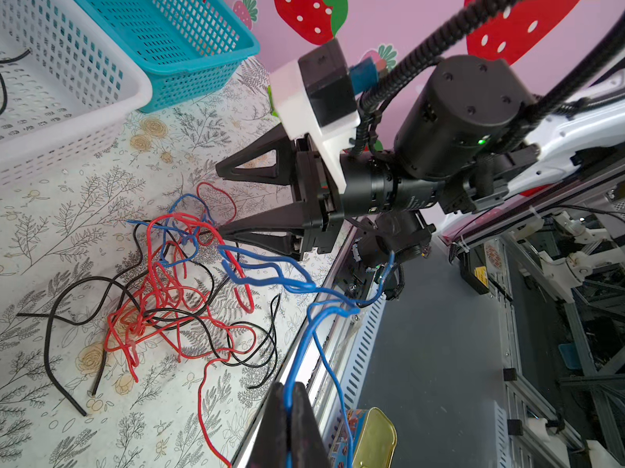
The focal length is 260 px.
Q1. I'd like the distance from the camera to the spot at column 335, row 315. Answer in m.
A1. Depth: 0.439 meters.

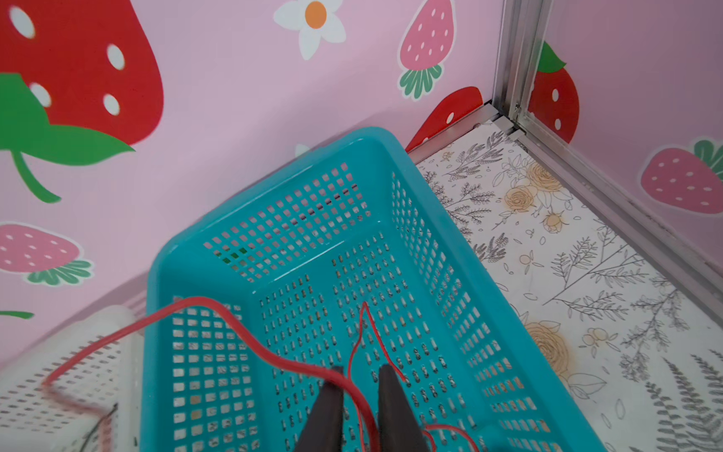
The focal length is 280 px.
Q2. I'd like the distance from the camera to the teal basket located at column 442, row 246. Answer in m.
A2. Depth: 0.203 meters.

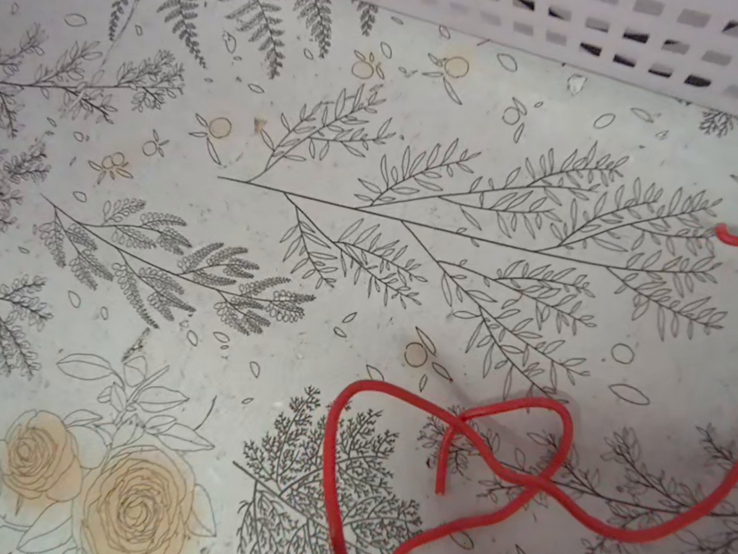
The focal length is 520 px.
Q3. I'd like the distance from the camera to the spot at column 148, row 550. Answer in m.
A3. Depth: 0.159 meters.

